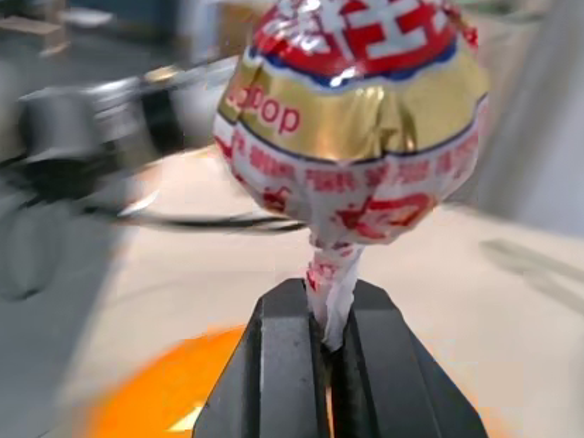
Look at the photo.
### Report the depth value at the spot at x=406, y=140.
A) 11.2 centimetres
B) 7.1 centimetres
B

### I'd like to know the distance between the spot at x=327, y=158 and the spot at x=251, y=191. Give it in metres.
0.013 metres

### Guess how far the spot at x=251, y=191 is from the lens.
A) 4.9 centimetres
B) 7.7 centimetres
B

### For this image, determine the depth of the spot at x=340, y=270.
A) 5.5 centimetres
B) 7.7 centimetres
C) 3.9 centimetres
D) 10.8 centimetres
B

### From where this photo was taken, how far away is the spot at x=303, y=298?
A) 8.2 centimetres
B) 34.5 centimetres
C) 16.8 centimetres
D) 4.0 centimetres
A

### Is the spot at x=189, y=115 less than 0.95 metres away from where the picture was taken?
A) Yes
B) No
A

